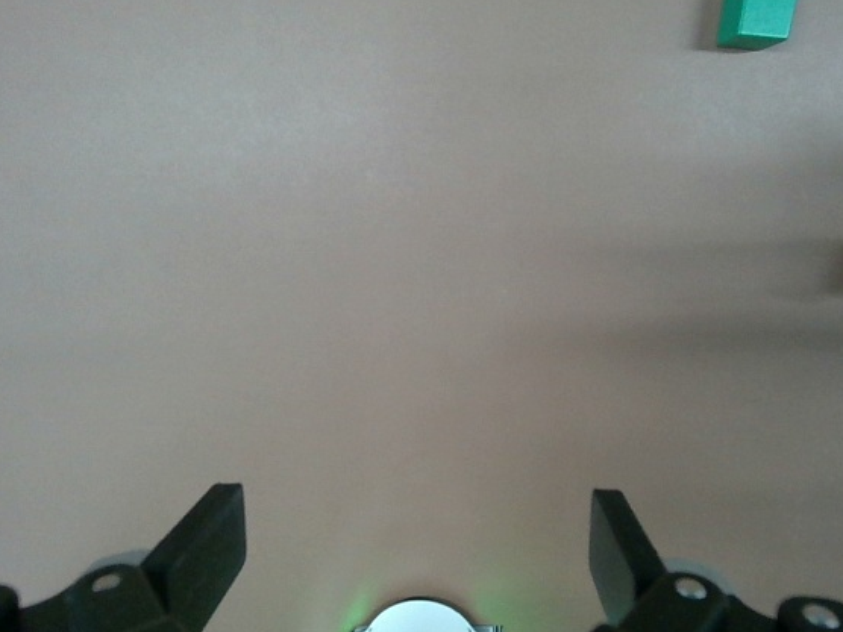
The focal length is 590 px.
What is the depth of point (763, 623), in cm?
10.3
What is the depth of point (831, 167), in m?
0.62
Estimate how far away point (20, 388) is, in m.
0.70
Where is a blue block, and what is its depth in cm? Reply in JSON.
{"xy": [758, 5], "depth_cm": 54.3}
